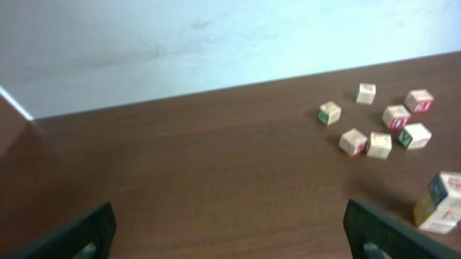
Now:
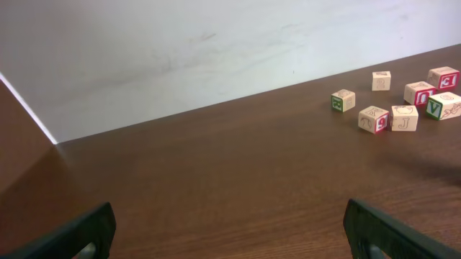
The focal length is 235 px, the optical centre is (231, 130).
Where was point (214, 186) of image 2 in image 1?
[206, 197]
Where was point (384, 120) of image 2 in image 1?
[362, 146]
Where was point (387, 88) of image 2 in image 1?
[370, 101]
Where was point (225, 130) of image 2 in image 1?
[214, 129]
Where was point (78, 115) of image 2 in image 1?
[53, 93]
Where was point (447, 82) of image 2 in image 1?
[421, 107]
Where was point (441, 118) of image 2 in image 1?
[409, 147]
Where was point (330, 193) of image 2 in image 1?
[308, 217]
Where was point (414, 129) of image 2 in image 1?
[385, 156]
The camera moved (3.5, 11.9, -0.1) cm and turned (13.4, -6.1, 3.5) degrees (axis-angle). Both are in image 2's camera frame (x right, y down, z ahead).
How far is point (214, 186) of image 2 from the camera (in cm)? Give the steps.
Match in image 1: (206, 197)
Lens distortion: small
With the camera's turn undone = (206, 197) rotated by (-13.4, 6.1, -3.5) degrees = (236, 262)
Shift in y = 262 - 186 = 76 px
Pixels from centre = 262 - 130 = 132 px
Depth = (focal length · move down - pixels from centre · move ahead) / shift = (235 · 11.9 - 132 · (-0.1)) / 76 = (2796.5 - (-13.2)) / 76 = 2809.7 / 76 = 37.0 cm
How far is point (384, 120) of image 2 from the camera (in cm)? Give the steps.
Match in image 1: (362, 146)
Lens distortion: small
With the camera's turn undone = (362, 146) rotated by (-13.4, 6.1, -3.5) degrees = (406, 196)
Shift in y = 196 - 120 = 76 px
Pixels from centre = 196 - 130 = 66 px
Depth = (focal length · move down - pixels from centre · move ahead) / shift = (235 · 11.9 - 66 · (-0.1)) / 76 = (2796.5 - (-6.6)) / 76 = 2803.1 / 76 = 36.9 cm
